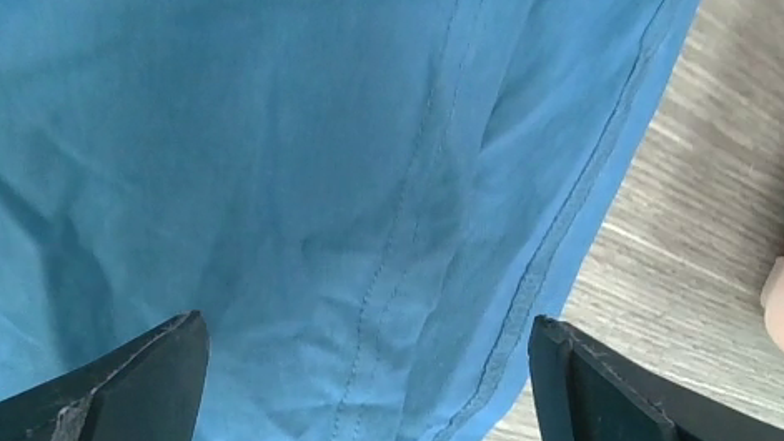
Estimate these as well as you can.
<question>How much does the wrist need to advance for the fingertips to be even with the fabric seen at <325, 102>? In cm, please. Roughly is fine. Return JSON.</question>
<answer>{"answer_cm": 4}</answer>
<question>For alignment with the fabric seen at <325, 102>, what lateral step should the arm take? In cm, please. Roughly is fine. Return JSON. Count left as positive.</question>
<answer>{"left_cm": 1}</answer>
